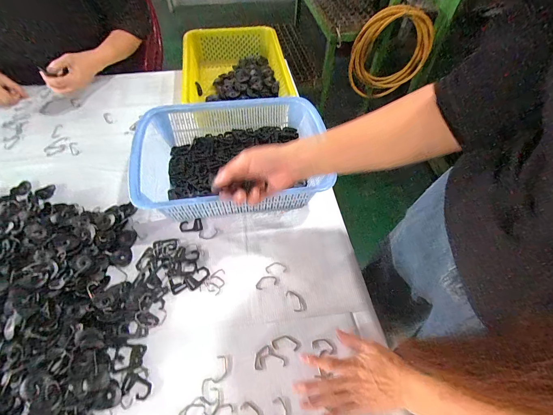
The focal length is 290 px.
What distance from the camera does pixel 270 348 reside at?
0.440 meters

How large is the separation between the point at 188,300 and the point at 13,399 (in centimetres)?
24.4

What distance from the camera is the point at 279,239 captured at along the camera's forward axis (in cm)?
54.4

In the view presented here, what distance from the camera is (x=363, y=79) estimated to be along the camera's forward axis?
141.4cm

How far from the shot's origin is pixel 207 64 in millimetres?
853

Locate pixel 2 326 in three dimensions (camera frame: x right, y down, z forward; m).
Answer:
(-0.391, 0.169, 0.412)

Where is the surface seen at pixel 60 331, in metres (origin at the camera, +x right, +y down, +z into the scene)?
(-0.313, 0.179, 0.417)

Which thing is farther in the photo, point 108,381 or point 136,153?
point 136,153

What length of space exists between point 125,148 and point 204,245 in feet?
1.043

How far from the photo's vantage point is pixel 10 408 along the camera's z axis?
0.376 metres

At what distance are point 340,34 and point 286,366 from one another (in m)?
1.287

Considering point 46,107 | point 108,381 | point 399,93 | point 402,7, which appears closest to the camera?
point 108,381

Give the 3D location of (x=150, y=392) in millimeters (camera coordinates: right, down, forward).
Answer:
(-177, 259, 405)

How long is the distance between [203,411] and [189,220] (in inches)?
12.15

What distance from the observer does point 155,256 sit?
0.517 metres

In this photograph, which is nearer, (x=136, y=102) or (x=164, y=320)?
(x=164, y=320)

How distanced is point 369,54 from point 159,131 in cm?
108.6

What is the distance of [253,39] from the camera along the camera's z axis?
0.835 meters

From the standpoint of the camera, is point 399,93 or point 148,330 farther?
point 399,93

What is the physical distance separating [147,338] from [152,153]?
358 millimetres

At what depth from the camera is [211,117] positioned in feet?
2.077

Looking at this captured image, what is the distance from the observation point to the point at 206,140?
2.089 ft

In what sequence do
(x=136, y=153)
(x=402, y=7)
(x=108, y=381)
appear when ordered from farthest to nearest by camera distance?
1. (x=402, y=7)
2. (x=136, y=153)
3. (x=108, y=381)
